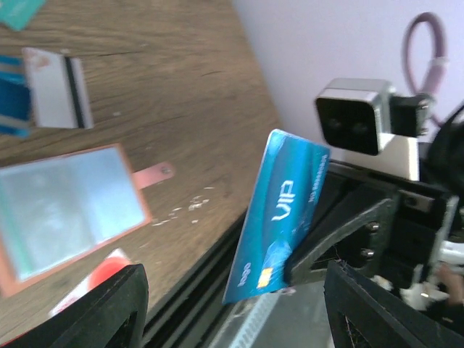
What's the horizontal offset of the blue VIP card at column 295, row 162 from the tool tip in this view?
=> It's 1.1in right.
on the wrist cam picture how far up or down is the blue VIP card at column 295, row 162 from where the fingers aim
=> Go 0.8in up.
Would the hand remain short of the blue VIP card at column 295, row 162 following a 3.2in forward move along its axis? Answer yes or no.
=> no
